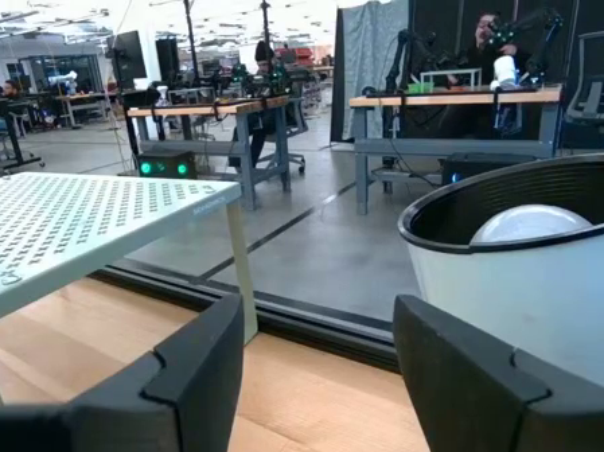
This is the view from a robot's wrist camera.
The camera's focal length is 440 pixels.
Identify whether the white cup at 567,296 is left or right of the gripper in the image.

right

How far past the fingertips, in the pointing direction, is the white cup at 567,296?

Something like 32 mm.

